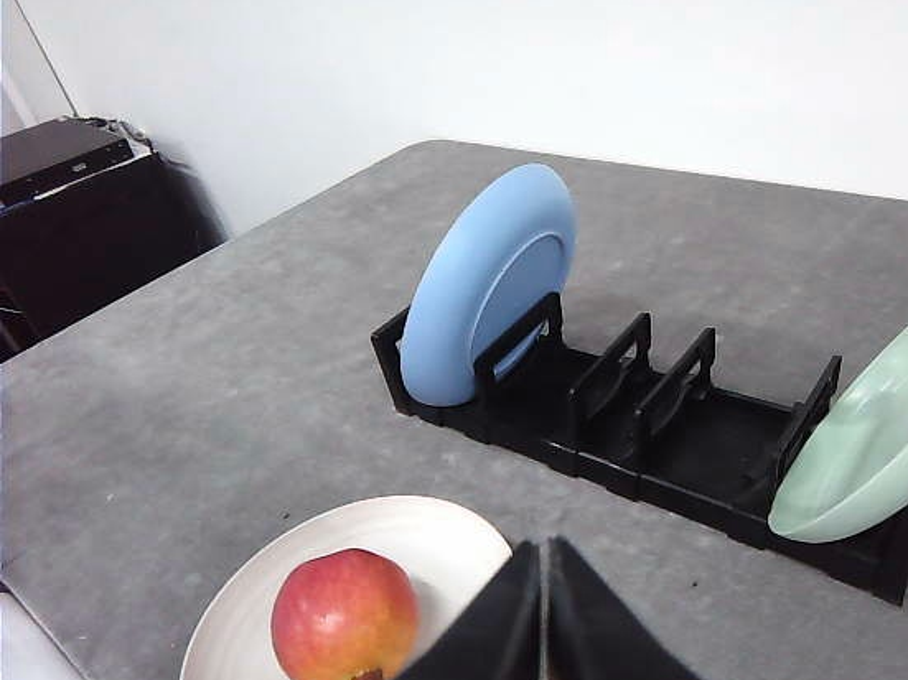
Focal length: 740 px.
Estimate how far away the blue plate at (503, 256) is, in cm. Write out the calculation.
Actual size ≈ 18.0 cm
Edge pixels: (404, 381), (564, 186)
Apparent size = sqrt((564 - 404)^2 + (381 - 186)^2) = 252 px
Distance = focal length * actual size / apparent size = 740 * 18.0 / 252 = 52.9 cm
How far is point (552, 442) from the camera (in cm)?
53.6
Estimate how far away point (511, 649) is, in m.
0.086
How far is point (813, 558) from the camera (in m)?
0.441
